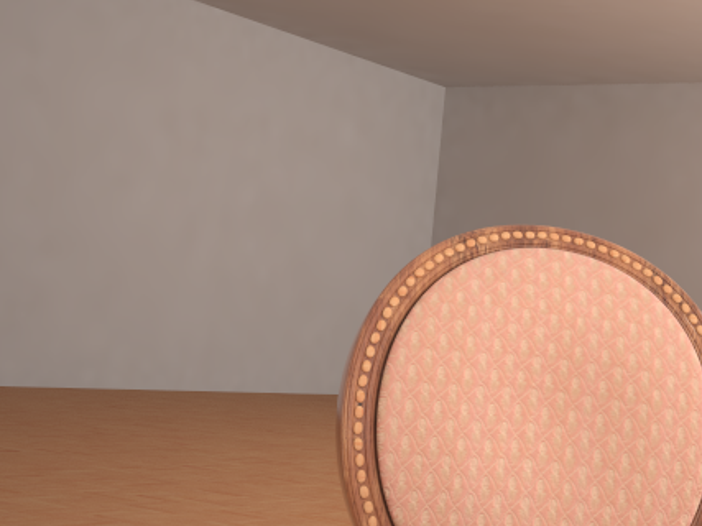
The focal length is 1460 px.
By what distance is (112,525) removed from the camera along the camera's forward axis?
18.2ft

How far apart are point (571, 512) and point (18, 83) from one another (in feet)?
42.2

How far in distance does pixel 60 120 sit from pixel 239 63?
2.51 metres

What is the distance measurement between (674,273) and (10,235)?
7.43m

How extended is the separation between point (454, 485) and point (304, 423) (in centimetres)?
1072

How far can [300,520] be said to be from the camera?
6064 millimetres

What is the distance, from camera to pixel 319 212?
17.0m

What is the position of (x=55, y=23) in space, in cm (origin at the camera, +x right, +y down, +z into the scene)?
(-269, -219, 1393)

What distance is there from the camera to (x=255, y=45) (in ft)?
52.7

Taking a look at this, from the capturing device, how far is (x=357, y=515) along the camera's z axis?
51.6 inches

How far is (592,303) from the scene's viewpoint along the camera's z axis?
1368mm

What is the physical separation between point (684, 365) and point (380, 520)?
1.06ft

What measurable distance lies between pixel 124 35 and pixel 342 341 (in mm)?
4728

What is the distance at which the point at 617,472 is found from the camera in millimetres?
1332

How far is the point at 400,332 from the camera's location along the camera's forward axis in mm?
1335

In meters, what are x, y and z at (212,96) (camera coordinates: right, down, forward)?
(-1.42, -1.74, 15.58)

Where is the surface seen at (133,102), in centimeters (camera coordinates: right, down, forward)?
(-210, -157, 1473)

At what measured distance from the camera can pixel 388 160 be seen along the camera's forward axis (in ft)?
59.1
